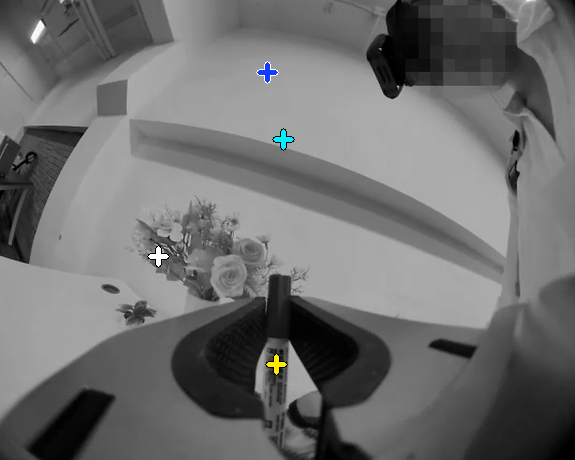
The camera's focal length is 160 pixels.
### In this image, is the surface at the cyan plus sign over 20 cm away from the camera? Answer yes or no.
yes

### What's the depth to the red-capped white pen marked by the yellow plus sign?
9.5 cm

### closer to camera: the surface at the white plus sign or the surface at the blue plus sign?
the surface at the white plus sign

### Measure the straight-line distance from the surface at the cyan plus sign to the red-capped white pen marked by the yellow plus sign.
68.0 cm

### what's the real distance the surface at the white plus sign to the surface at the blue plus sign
110.5 cm

